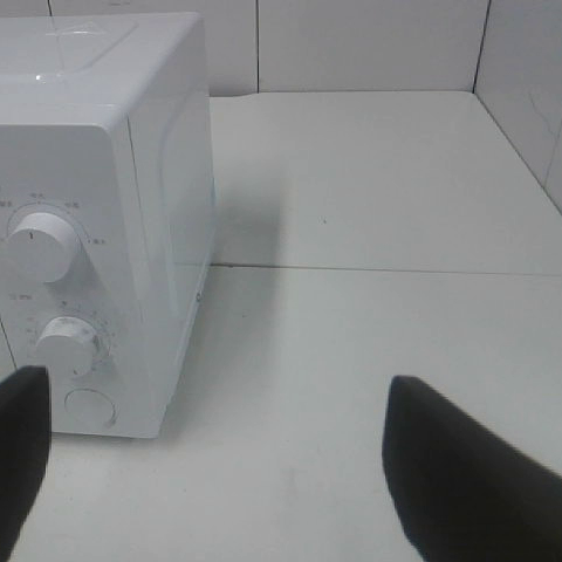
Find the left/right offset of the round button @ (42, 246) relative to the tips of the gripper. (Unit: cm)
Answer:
The TCP must translate sideways to align with the round button @ (42, 246), by 9.5 centimeters to the left.
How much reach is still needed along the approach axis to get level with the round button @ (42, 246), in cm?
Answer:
The approach-axis offset between the TCP and the round button @ (42, 246) is 20.2 centimeters.
